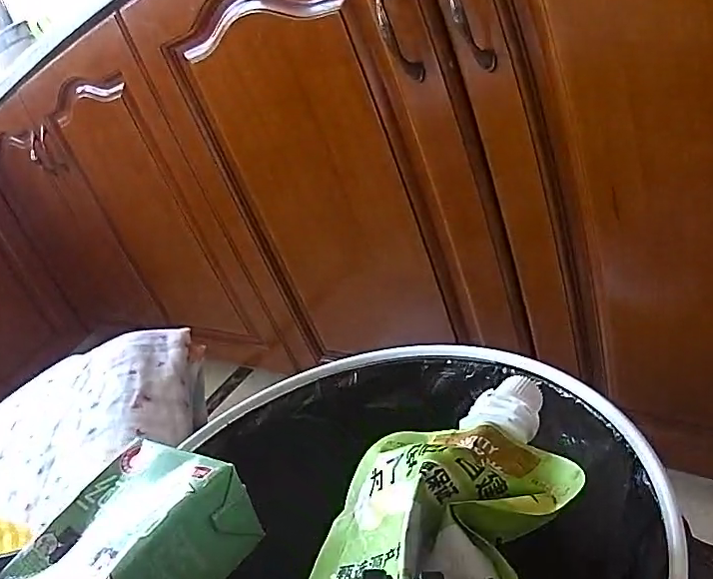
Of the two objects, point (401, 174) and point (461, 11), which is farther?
point (401, 174)

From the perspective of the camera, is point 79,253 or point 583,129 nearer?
point 583,129

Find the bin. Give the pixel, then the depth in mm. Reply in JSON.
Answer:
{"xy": [666, 523], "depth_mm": 139}

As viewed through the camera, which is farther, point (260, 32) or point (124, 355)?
point (260, 32)

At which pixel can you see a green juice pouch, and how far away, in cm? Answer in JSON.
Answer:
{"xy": [441, 513], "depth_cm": 13.2}

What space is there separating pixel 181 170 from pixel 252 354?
401 millimetres

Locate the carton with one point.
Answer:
[152,543]

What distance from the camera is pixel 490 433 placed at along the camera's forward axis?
147 millimetres

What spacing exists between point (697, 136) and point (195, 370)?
433 mm

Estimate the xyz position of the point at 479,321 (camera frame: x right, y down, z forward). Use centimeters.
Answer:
(14.7, 3.7, 73.1)

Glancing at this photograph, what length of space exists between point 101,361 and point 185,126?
51.0 centimetres

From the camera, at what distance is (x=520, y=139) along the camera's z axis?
1.810ft

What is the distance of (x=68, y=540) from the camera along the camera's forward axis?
0.154 m

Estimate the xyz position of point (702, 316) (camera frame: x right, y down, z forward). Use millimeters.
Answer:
(335, 13, 534)

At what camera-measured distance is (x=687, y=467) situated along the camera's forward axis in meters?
0.655

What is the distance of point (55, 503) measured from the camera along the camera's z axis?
0.299 meters

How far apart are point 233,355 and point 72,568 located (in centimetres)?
107.8

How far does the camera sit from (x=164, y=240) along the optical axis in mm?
1078

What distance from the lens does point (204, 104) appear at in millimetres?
786

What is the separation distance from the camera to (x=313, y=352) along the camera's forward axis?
3.298 feet
